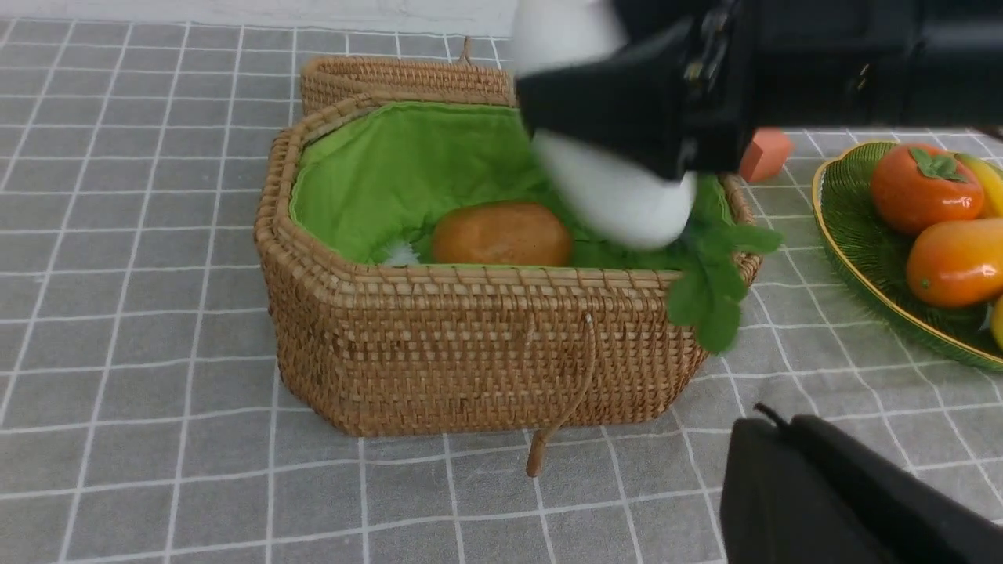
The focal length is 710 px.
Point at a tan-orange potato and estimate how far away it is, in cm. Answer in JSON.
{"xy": [501, 233], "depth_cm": 44.3}
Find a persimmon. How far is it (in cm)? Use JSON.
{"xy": [925, 186], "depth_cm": 56.6}
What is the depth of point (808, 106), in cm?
24.9
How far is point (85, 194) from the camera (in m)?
0.517
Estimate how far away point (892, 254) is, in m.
0.591
